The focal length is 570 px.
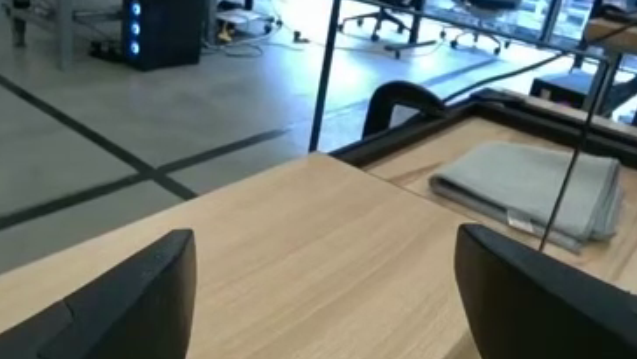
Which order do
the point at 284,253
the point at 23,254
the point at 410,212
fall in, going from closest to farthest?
the point at 284,253
the point at 410,212
the point at 23,254

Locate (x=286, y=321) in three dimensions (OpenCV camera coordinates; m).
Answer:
(-0.018, 0.074, 0.301)

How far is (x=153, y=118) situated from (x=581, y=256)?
97.58 inches

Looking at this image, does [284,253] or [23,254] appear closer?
[284,253]

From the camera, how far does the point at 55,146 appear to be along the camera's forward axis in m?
2.29

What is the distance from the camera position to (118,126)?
2.55 meters

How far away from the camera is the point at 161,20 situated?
11.058ft

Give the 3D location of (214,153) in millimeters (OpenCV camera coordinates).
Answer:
(-462, -116, 2467)

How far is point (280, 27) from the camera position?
15.071ft

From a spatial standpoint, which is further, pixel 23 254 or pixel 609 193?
pixel 23 254

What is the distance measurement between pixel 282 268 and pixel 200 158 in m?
2.13

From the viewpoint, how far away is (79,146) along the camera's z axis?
233.0 cm

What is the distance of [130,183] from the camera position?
83.80 inches

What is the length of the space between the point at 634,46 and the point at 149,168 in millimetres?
1830

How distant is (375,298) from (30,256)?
159.1 centimetres

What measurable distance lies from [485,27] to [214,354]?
158.91 inches

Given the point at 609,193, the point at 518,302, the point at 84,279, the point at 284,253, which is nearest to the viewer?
the point at 518,302

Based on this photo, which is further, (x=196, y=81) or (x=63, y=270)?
(x=196, y=81)

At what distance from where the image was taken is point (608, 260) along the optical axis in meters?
0.51

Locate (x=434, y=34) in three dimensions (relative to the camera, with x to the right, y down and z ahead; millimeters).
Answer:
(956, -1210, 4747)

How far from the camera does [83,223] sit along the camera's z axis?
184.3 centimetres

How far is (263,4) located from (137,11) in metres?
1.81

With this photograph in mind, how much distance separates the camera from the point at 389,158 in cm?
66.7
